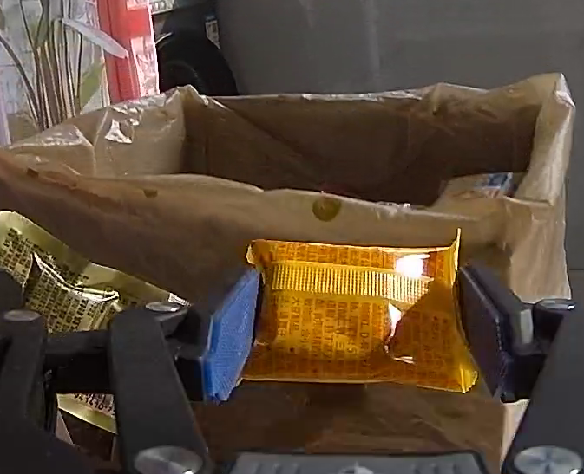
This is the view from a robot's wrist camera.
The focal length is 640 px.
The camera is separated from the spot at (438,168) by 40.7 cm.
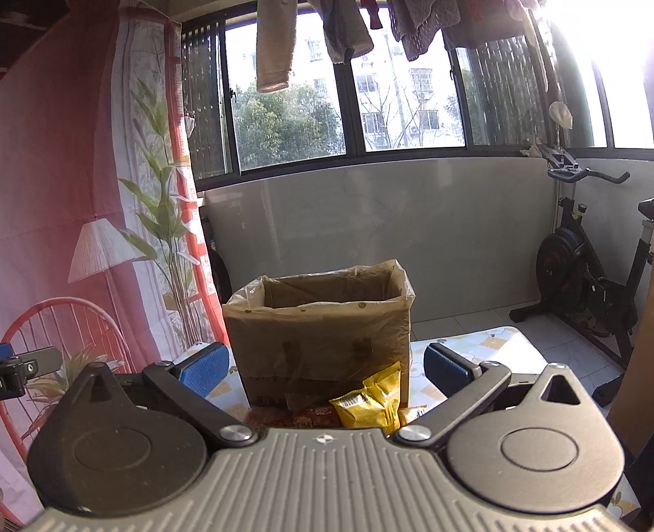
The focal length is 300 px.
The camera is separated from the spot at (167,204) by 85.3 cm.
